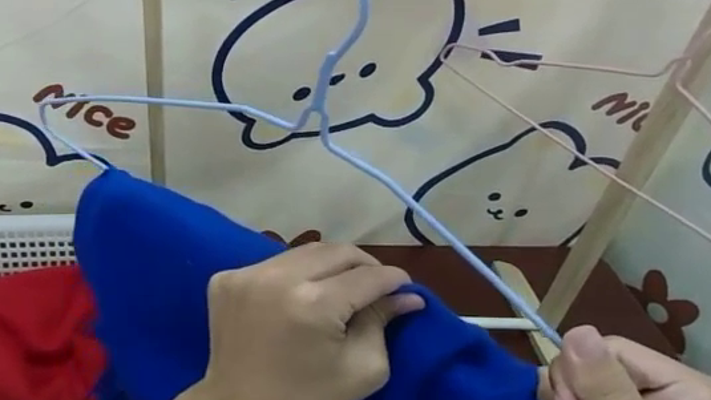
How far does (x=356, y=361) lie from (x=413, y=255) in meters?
0.574

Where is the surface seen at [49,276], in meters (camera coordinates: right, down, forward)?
(-0.316, 0.090, 0.623)

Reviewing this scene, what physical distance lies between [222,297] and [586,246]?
462mm

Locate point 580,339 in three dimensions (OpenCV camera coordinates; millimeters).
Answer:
(89, 63, 284)

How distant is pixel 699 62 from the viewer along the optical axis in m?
0.541

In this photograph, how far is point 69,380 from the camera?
53.9 cm

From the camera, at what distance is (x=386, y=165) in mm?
769

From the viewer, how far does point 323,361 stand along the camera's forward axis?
0.284m

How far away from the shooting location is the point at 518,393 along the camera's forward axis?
13.02 inches

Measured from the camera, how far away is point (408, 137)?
0.757 metres

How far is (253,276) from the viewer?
0.300m

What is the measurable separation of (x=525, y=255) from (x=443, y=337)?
0.598 metres

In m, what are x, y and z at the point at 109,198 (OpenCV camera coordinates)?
(-0.154, -0.001, 0.381)

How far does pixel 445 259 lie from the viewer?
894mm

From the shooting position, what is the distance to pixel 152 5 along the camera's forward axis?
0.405m
